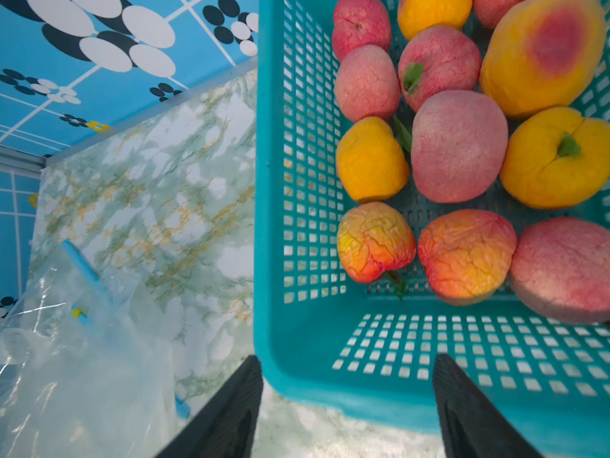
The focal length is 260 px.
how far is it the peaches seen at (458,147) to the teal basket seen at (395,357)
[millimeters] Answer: Roughly 134 mm in a straight line.
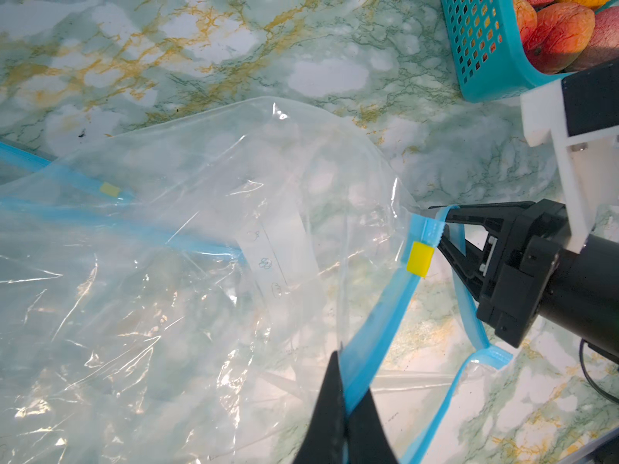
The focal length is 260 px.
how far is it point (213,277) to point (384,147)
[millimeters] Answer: Roughly 210 mm in a straight line.
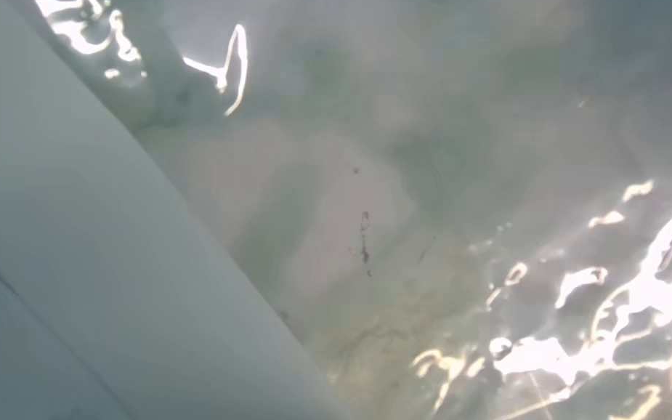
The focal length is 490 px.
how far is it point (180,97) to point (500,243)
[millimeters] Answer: Roughly 90 mm in a straight line.
